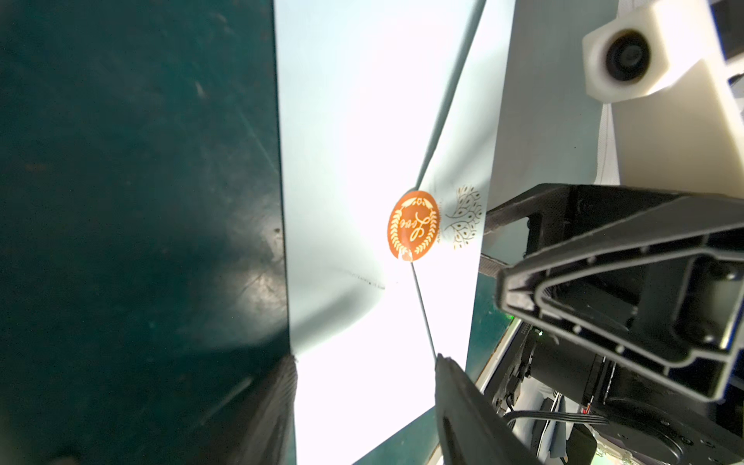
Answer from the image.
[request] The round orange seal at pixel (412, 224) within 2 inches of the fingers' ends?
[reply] No.
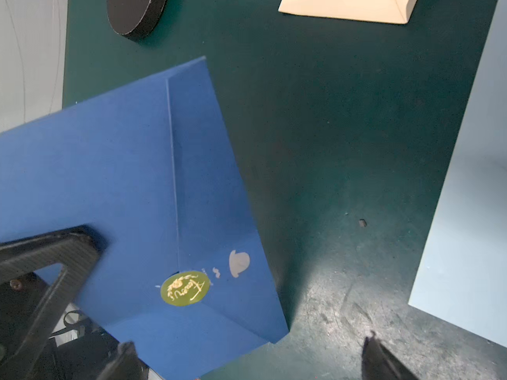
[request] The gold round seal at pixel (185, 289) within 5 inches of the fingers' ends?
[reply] Yes.
